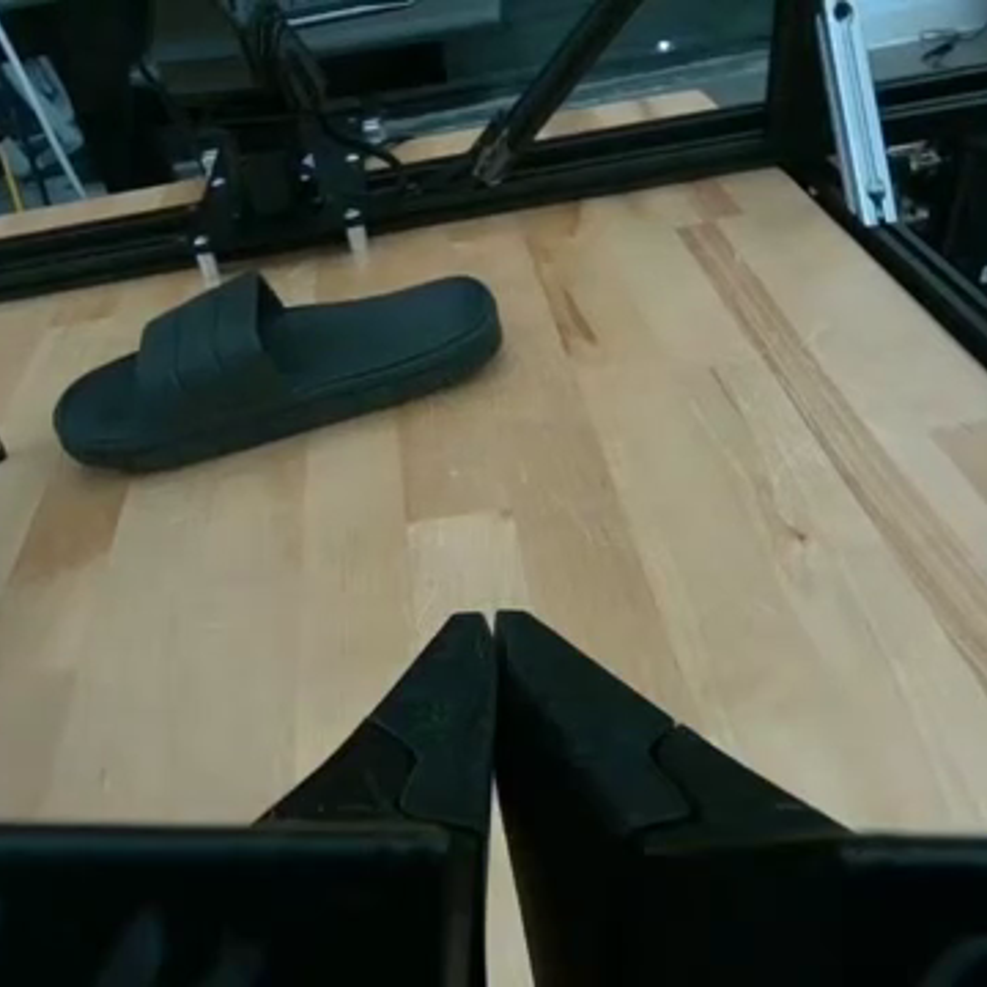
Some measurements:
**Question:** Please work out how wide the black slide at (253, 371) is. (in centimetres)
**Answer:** About 8.4 cm, judging by the image.

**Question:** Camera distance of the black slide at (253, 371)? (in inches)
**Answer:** About 17.0 in from the camera.

